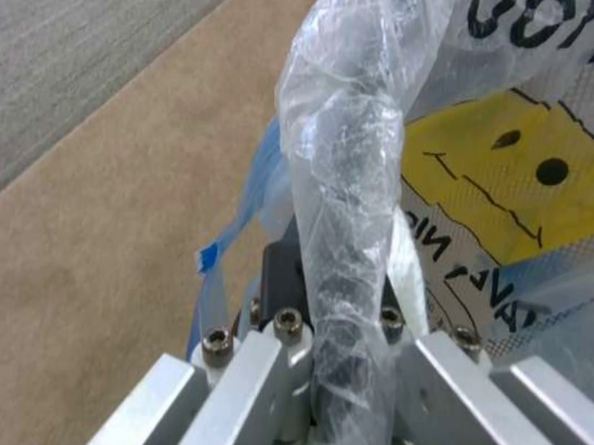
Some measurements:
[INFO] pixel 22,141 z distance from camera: 61.0 centimeters
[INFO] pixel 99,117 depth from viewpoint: 65.6 centimeters
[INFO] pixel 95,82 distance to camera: 71.7 centimeters
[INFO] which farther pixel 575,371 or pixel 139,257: pixel 139,257
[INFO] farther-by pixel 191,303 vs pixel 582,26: 34.6 centimeters
